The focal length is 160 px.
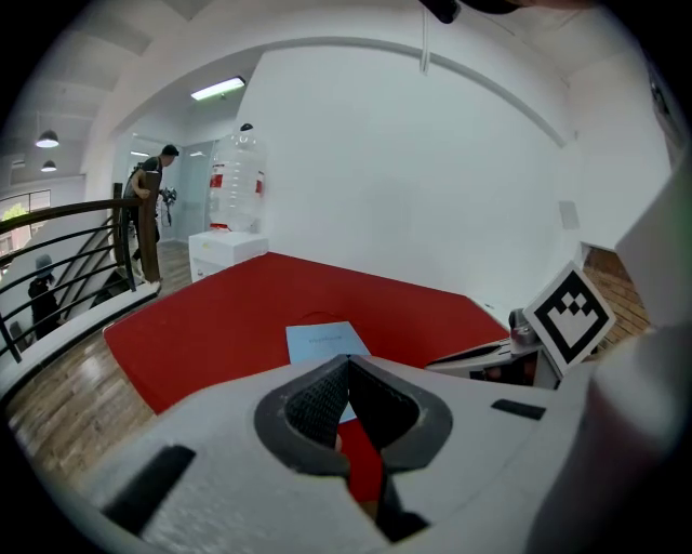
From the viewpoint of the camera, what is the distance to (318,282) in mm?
617

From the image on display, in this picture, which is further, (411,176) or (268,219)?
(268,219)

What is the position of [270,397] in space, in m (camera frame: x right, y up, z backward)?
(-0.032, -0.052, -0.057)

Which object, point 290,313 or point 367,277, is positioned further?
point 367,277

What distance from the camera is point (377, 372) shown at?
81 mm

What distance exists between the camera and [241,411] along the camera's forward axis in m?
0.045

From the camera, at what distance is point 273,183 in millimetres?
747

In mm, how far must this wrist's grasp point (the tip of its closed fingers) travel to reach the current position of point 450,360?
134

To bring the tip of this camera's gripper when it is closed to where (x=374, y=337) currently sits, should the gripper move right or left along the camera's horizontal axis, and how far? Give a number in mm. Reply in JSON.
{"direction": "right", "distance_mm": 62}

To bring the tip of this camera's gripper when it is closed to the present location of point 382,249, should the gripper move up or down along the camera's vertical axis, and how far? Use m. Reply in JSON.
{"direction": "up", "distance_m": 0.190}

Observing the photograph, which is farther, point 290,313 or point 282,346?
point 290,313

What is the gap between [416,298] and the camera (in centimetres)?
66.9

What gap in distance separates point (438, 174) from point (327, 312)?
0.824 meters

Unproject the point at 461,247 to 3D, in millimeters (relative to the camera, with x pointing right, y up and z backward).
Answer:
(620, 156, -766)

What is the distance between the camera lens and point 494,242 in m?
0.736

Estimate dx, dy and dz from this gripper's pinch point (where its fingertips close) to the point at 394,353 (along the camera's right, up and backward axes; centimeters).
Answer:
(9.9, -11.7, -22.4)

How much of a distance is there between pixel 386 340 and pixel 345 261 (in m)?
0.535

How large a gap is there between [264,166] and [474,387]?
971mm

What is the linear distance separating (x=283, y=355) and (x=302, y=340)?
0.050 metres

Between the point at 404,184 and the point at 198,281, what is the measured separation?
929mm

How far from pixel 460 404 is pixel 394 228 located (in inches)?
31.62

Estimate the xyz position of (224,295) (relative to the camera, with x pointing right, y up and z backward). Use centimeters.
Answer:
(-33.8, -5.5, -39.2)

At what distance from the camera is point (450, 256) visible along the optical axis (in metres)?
0.788

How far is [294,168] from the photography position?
2.358ft

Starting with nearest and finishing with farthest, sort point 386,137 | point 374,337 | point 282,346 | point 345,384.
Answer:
point 345,384 → point 282,346 → point 374,337 → point 386,137

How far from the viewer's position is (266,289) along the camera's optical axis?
0.481 metres

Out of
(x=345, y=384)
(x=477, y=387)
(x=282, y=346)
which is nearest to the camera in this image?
(x=477, y=387)
